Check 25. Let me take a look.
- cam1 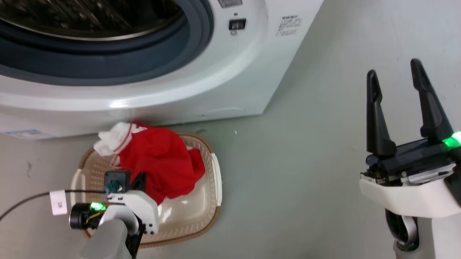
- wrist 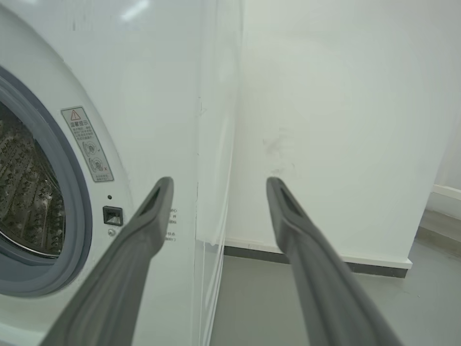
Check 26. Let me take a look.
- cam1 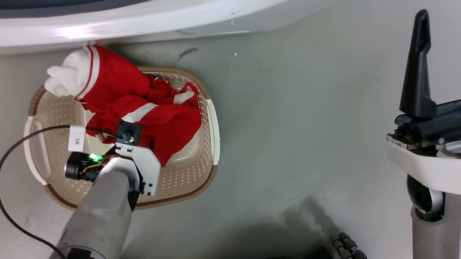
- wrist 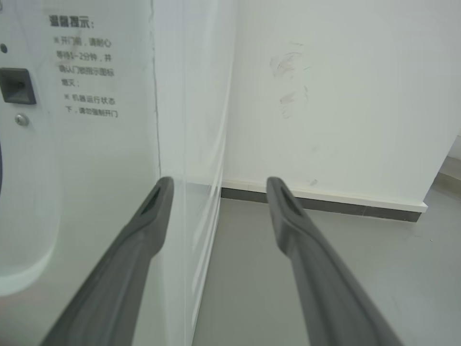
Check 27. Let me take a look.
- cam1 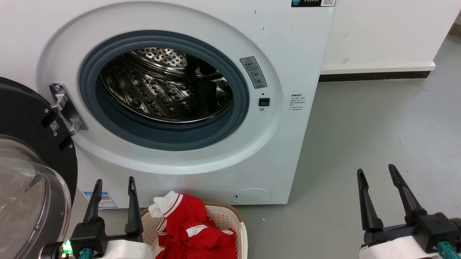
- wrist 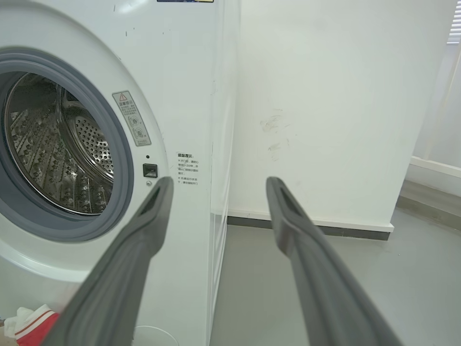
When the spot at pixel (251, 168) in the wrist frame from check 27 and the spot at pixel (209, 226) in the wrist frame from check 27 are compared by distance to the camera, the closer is the spot at pixel (209, 226) in the wrist frame from check 27.
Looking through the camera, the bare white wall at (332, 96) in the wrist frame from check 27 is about 87.1 centimetres away.
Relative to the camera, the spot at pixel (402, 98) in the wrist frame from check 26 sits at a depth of 67.8 centimetres.
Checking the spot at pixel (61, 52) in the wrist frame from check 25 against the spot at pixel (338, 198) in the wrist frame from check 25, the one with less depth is the spot at pixel (61, 52) in the wrist frame from check 25.
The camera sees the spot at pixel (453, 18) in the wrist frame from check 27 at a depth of 74.6 centimetres.
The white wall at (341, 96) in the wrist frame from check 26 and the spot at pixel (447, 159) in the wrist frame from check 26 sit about 93.3 centimetres from each other.
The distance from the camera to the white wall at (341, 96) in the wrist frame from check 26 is 69.3 centimetres.
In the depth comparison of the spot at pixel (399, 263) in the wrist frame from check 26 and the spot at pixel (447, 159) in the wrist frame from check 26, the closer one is the spot at pixel (399, 263) in the wrist frame from check 26.
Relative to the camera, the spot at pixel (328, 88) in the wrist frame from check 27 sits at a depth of 86.4 centimetres.
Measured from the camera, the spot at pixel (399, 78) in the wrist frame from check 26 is 65.6 centimetres away.
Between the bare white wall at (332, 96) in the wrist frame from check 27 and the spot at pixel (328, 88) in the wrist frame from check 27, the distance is 3.1 centimetres.
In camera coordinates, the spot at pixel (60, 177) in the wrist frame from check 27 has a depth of 69.6 centimetres.
